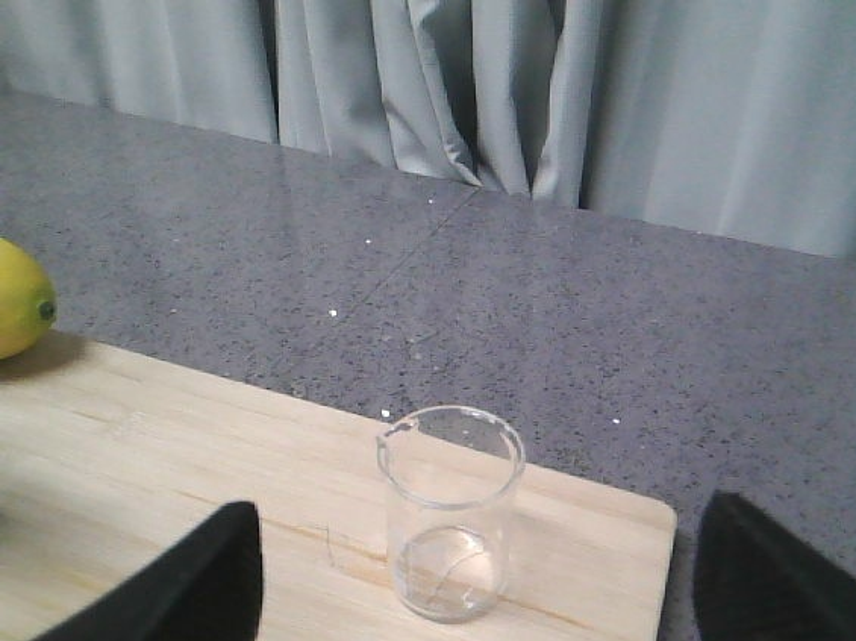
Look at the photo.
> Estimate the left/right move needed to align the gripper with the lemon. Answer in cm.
left 21.0cm
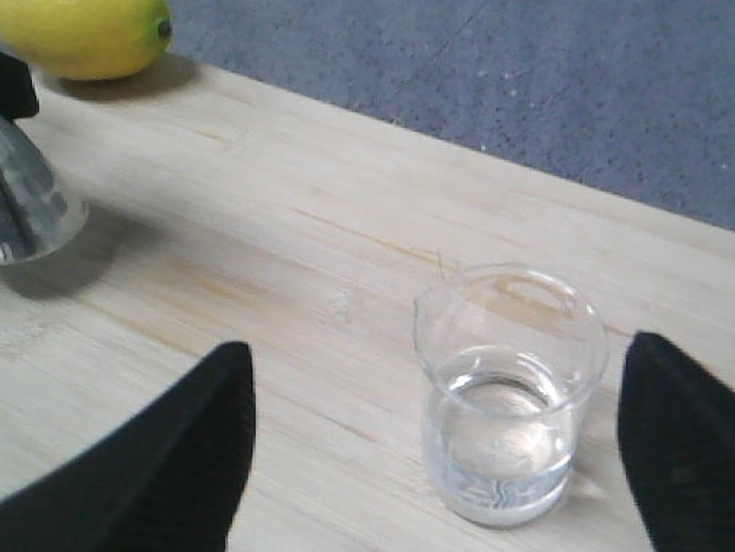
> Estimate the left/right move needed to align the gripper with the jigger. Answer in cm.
left 14.1cm
